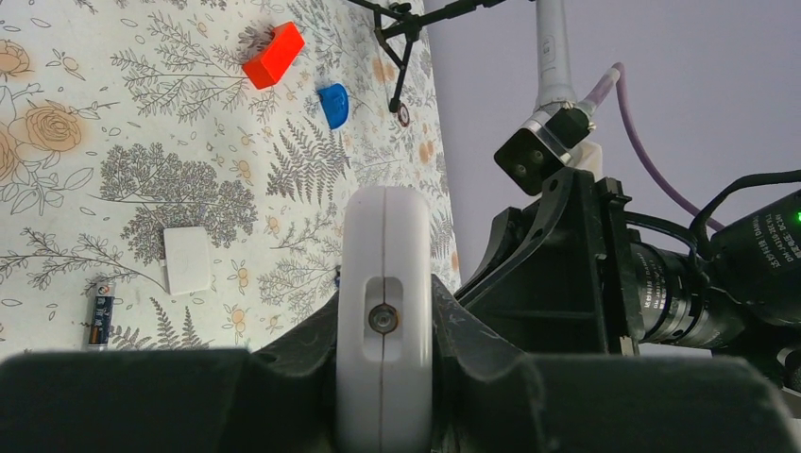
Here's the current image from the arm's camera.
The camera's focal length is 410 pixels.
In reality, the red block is 1 inch wide.
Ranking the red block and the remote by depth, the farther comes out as the red block.
